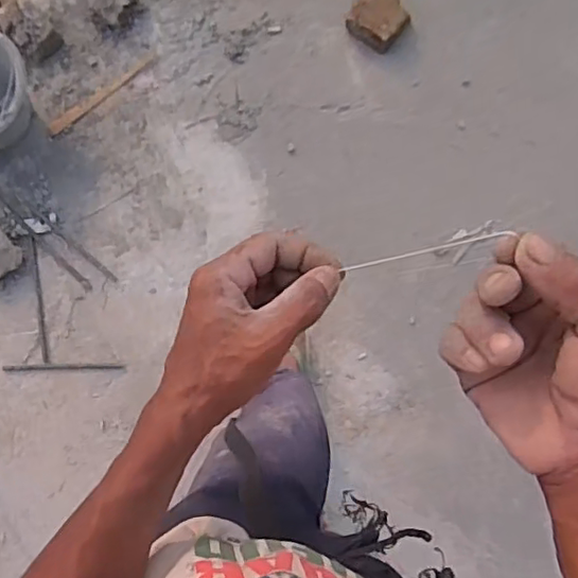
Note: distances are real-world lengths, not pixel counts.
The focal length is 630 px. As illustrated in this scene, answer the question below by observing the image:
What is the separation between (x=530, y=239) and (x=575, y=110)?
128.2 cm

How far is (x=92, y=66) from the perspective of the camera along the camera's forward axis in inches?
60.06

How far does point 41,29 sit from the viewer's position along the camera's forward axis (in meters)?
1.490

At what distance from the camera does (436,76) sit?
1532 millimetres

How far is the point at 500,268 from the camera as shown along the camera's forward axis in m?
0.358

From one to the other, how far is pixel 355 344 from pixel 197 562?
3.524ft

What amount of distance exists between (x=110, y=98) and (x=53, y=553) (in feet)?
4.386

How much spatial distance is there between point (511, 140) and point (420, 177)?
0.608ft

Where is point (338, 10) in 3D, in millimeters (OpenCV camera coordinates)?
(85, -595, 1562)

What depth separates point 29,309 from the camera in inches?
55.13

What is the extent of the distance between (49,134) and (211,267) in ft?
4.120

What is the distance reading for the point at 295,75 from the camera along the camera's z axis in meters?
1.541

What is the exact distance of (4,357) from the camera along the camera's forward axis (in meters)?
1.372

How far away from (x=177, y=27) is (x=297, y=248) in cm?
129.5

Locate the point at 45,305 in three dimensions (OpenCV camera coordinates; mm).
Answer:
(-575, 39, 1405)

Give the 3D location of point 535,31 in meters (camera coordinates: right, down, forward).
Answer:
(0.480, -0.509, 1.548)

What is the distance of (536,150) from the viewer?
149.1cm

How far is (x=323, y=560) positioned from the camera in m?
0.391
